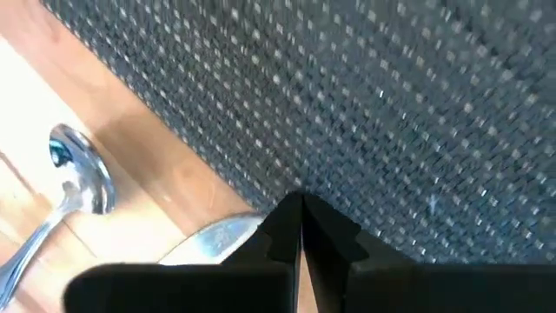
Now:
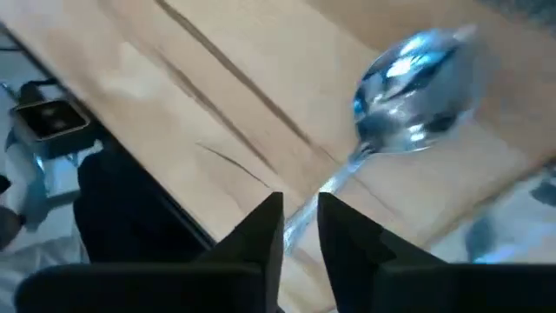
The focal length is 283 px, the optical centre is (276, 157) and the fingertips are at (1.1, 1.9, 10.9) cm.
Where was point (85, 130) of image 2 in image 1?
out of view
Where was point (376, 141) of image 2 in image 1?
[74, 198]
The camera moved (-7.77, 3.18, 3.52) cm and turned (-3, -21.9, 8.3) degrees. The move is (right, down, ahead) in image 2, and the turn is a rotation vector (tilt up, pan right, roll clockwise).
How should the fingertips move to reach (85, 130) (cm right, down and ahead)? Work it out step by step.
In image 1: out of view, so can't triangulate
Depth ≈ 25.0 cm
Right of the camera = (x - centre x) * depth / focal length = (85 - 276) * 25.0 / 283 = -16.9 cm
Down from the camera = (y - centre y) * depth / focal length = (130 - 157) * 25.0 / 283 = -2.4 cm
Offset = (right, down, depth) - fingertips = (-16.9, -2.4, 25.0) - (1.1, 1.9, 10.9) = (-18.0, -4.3, 14.1) cm
Would the fingertips close on that exact spot? no
